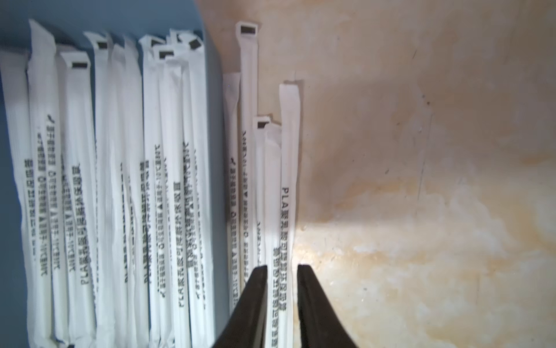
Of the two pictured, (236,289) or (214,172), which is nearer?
(214,172)

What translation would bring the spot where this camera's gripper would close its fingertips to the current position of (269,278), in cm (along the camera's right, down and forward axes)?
(-0.6, 2.7, 5.8)

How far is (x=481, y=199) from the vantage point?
137 mm

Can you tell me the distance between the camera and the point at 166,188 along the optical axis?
14.3cm

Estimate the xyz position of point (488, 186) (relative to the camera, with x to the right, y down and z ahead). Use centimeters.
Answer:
(14.9, 0.9, 13.6)

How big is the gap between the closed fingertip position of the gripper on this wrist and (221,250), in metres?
0.06

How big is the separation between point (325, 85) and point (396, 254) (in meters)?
0.13

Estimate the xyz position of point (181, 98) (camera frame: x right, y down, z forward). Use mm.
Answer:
(-67, -48, 136)

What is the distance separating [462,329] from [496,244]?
0.06 m

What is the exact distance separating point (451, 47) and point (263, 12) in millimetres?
132

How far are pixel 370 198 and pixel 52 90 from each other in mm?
249

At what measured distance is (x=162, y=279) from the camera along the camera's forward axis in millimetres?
152

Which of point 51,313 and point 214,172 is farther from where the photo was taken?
point 51,313

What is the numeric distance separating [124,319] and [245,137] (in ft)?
0.54

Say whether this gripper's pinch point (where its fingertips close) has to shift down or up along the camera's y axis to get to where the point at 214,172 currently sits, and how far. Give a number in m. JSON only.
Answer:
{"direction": "up", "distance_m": 0.051}

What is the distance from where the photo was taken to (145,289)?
154 mm

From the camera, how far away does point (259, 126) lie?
0.475 ft

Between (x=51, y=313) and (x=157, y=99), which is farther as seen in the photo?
(x=51, y=313)

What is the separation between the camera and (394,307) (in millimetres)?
148

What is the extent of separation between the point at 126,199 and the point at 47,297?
108 mm

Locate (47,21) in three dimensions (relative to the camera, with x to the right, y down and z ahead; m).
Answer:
(-0.140, -0.086, 0.119)

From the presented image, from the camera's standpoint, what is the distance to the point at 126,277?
0.15m

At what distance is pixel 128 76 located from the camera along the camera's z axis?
13.9cm

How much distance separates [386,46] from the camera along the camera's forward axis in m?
0.14

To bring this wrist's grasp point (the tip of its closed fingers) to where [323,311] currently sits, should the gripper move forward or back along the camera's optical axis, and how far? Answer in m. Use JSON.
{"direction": "back", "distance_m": 0.028}
